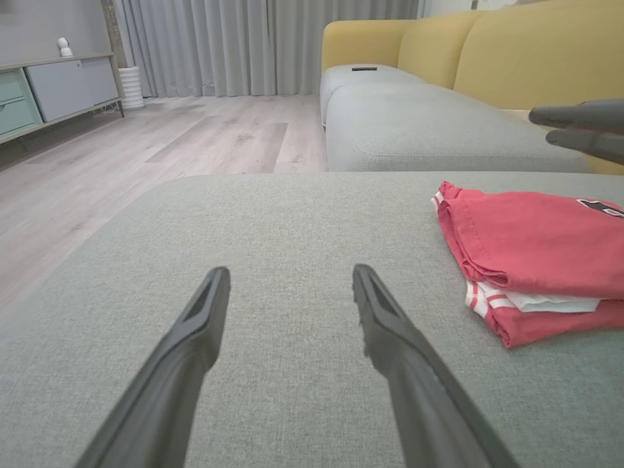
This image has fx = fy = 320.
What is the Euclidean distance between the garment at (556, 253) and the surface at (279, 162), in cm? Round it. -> 152
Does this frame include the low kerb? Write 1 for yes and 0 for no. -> 0
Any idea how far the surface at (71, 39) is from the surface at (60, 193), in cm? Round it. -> 204
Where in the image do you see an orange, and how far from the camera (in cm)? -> not in this picture
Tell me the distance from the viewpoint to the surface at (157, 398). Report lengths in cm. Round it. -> 6
